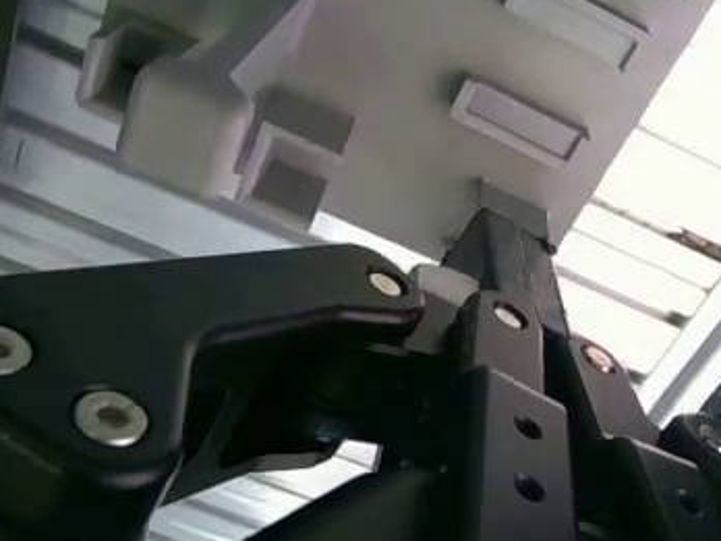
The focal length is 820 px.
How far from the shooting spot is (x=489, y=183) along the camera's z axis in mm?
359

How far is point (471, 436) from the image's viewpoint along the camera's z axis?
0.089m

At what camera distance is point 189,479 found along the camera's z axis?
101 millimetres

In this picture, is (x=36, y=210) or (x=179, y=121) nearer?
(x=179, y=121)

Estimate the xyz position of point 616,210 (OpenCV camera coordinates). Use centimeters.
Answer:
(11.7, -2.8, 36.8)

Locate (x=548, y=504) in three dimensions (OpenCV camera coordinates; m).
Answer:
(0.020, 0.024, 0.083)

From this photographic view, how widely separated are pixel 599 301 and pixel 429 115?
12.7 centimetres

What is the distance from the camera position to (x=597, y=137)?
342mm

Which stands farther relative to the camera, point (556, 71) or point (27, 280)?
point (556, 71)

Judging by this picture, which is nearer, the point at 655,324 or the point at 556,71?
the point at 556,71

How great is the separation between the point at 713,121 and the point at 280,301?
294 millimetres

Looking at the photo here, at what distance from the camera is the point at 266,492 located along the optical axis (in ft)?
1.573

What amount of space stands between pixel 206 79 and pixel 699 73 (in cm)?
21.4

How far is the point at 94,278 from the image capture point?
3.67 inches

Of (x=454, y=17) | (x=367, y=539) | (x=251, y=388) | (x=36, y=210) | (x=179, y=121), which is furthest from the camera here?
(x=36, y=210)

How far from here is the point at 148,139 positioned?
0.719ft

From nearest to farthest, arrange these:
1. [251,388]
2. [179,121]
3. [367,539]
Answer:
[367,539]
[251,388]
[179,121]

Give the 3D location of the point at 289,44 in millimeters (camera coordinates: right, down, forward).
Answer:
(-28, -90, 336)

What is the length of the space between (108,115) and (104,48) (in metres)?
0.025

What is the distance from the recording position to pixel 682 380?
1.343 ft

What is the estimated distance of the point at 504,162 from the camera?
35.3cm

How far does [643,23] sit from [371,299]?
0.822 feet

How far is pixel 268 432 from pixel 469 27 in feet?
0.830
